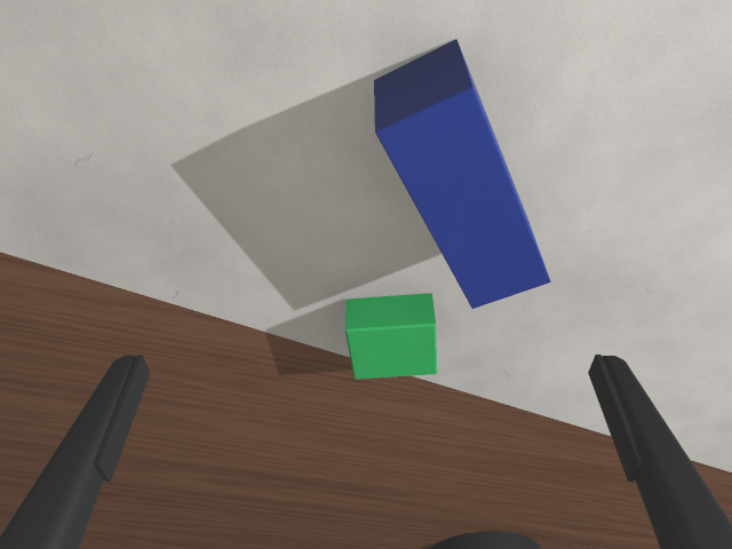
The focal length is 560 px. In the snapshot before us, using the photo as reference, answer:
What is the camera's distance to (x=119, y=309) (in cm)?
25.6

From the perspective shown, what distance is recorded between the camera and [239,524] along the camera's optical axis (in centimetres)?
40.1

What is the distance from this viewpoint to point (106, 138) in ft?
0.650

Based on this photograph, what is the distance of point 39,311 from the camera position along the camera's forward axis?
0.257m

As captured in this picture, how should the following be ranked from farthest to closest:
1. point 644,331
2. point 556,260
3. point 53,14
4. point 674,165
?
point 644,331
point 556,260
point 674,165
point 53,14

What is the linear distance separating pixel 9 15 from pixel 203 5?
60 millimetres

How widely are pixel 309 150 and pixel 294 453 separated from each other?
0.677ft

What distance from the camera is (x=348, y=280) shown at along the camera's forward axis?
24.3cm

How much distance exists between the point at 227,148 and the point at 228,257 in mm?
52

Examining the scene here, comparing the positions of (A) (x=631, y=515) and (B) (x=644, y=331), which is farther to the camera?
(A) (x=631, y=515)

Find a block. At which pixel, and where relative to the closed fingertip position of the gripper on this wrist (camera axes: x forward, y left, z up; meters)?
(391, 335), offset (0.125, -0.010, -0.008)

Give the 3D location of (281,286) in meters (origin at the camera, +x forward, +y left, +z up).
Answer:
(0.245, 0.037, -0.005)

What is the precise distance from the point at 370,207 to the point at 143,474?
0.250 m

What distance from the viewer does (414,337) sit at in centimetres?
23.8

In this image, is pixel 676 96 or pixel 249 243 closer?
pixel 676 96

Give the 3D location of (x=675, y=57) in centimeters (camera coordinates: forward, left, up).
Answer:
(17.8, -9.9, 6.9)

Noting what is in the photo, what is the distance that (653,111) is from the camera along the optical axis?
0.191 metres

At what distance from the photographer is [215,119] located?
193 mm
